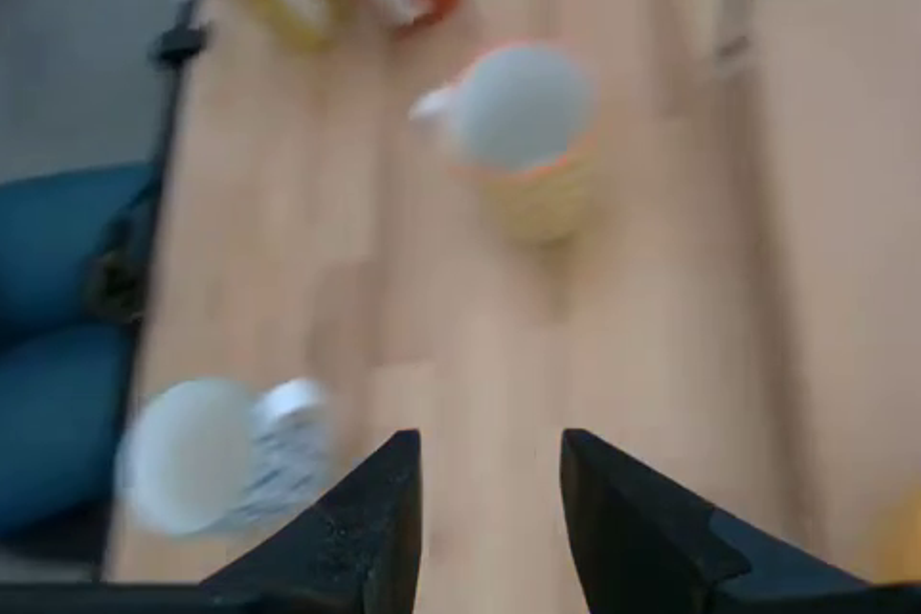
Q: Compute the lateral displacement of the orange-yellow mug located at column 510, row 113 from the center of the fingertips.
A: 3.1 cm to the right.
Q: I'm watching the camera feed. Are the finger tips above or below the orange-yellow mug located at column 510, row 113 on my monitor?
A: Below.
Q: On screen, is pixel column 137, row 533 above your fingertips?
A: No.
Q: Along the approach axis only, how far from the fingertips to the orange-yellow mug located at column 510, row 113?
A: 29.5 cm.
